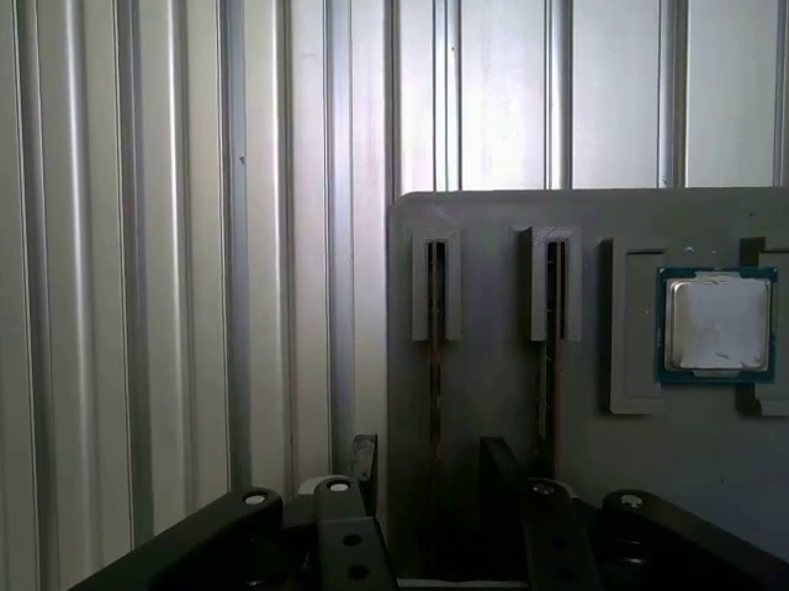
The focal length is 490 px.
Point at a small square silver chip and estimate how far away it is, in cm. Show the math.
Pixel: (716, 308)
Edge pixels: (716, 372), (718, 272)
Size in pixels = √((718 - 716)² + (372 - 272)²) = 100 px
True size ≈ 3.2 cm
Distance = focal length · true size / size in pixels = 490 · 3.2 / 100 = 15.7 cm
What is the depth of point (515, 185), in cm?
17.1
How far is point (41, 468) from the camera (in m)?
0.188
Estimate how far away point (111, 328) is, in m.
0.184
